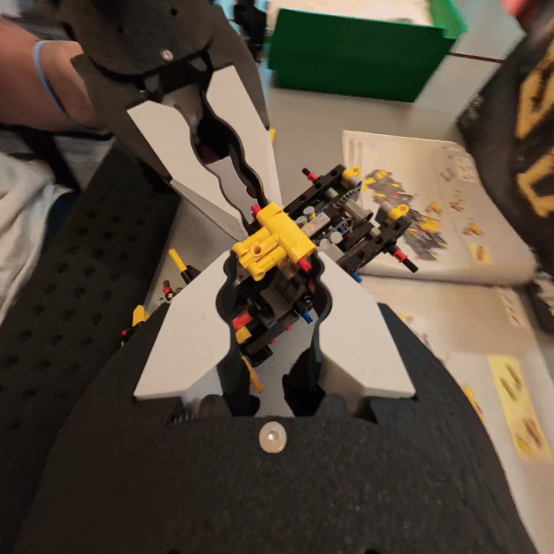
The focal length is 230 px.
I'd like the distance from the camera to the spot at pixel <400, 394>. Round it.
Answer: 0.06 metres.
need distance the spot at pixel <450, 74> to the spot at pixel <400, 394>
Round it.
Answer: 0.70 metres.
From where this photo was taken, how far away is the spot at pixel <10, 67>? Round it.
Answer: 0.19 metres.
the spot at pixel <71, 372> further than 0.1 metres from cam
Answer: Yes.
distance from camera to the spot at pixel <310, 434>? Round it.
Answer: 0.05 metres.
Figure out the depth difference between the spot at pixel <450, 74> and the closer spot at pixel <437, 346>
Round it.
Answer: 0.24 metres.
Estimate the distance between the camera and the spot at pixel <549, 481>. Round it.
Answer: 0.20 metres.
